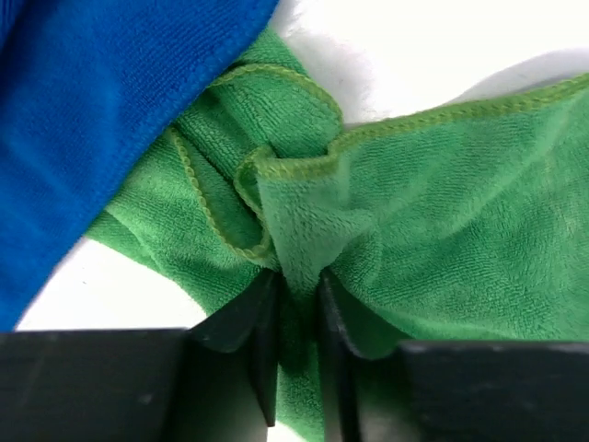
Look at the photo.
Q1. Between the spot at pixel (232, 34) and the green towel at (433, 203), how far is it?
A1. 87 mm

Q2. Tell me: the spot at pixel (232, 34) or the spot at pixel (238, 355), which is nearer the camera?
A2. the spot at pixel (238, 355)

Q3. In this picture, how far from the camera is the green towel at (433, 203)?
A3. 132 mm

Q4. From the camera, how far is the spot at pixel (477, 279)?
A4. 142 mm

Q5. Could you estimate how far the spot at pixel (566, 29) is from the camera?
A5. 112 mm

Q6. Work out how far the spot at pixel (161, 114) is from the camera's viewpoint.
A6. 107 mm

